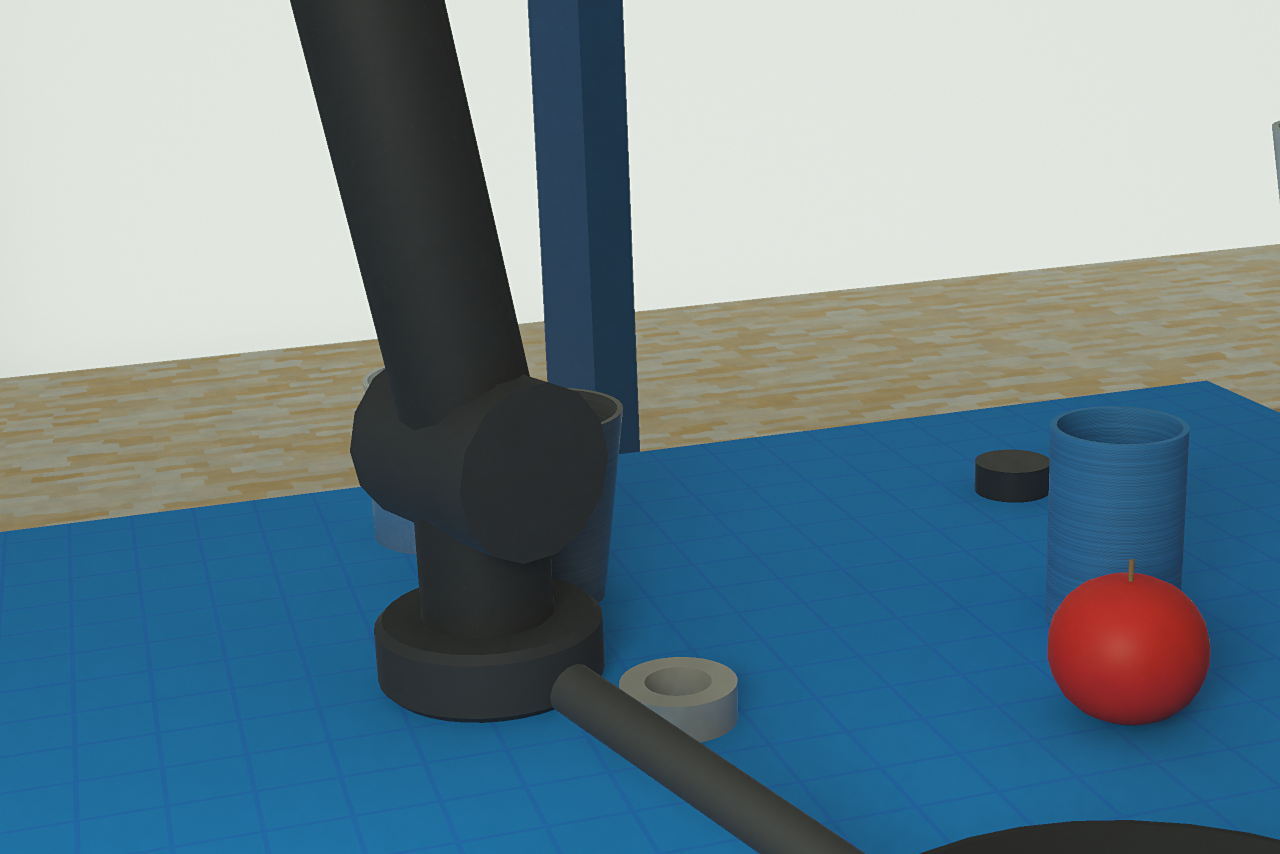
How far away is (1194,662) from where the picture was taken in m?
0.84

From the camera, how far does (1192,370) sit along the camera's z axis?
15.912 feet

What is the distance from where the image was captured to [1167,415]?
3.192 ft

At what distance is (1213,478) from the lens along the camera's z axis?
3.936 feet

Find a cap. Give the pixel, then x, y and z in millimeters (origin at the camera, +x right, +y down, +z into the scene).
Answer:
(1012, 476), at (229, 30, 1165)

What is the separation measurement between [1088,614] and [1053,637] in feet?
0.08

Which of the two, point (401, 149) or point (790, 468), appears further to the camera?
point (790, 468)

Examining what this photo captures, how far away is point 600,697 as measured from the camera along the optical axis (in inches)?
29.89

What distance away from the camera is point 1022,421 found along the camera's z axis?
133.1cm

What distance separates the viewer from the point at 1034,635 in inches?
38.40

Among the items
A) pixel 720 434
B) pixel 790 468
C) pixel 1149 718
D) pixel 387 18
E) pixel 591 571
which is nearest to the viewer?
pixel 387 18

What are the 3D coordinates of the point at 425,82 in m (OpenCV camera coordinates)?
(-0.092, -0.148, 0.816)

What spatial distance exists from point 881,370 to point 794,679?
4070 mm

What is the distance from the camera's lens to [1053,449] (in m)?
0.96

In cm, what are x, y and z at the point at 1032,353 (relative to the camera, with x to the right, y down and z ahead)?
(105.0, -19.7, 506.5)

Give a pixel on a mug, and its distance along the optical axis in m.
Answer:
(1115, 497), 0.936 m

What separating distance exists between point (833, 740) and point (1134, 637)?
143mm

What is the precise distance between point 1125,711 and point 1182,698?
2.6 cm

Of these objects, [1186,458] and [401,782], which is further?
[1186,458]
